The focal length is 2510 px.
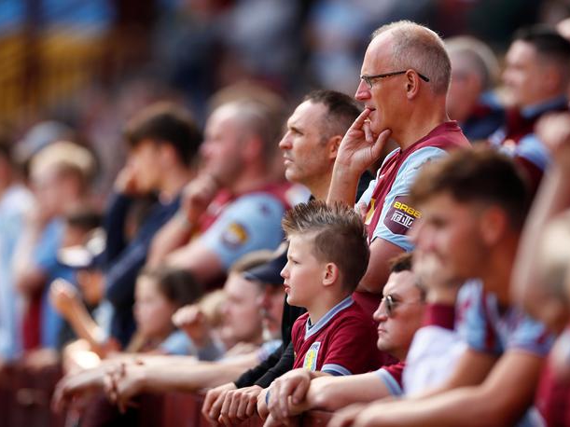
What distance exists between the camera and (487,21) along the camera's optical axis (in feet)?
73.6

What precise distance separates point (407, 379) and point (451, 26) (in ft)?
57.7

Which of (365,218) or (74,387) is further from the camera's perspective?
(74,387)

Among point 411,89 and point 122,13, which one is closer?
point 411,89

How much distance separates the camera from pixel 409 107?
9.49 metres

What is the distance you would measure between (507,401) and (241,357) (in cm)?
456

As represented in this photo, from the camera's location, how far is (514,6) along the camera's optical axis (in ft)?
72.1

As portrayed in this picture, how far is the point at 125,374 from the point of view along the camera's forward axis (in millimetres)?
11220

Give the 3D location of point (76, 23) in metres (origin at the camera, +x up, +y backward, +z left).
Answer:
(2.44, -32.38, 2.69)

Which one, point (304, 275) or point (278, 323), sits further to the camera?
point (278, 323)

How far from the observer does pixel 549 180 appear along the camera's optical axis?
22.2 ft

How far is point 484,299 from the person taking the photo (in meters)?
6.69

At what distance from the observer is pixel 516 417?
21.1 ft

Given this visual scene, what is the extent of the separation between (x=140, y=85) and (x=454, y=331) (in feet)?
73.9

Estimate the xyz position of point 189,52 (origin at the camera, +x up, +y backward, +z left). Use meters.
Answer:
(1.88, -29.44, 1.11)

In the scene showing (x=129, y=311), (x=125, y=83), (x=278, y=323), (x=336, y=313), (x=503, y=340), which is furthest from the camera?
(x=125, y=83)

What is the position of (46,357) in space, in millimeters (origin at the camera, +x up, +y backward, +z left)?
(-946, -16502, 1567)

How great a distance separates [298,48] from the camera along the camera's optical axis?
27.7 meters

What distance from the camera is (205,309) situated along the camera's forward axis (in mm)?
12571

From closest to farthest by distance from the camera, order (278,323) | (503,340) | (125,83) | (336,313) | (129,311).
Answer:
(503,340) → (336,313) → (278,323) → (129,311) → (125,83)

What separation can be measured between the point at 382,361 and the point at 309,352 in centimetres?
26

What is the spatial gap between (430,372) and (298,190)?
902 centimetres

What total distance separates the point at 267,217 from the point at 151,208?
2.42 m
